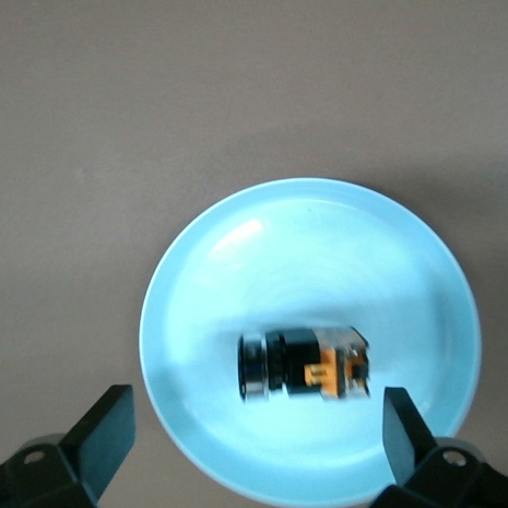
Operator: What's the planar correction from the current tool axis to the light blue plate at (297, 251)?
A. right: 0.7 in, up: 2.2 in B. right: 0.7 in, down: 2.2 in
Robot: A. right: 0.7 in, up: 2.2 in
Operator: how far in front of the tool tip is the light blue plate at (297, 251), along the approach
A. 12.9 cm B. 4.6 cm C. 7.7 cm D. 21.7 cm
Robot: C. 7.7 cm
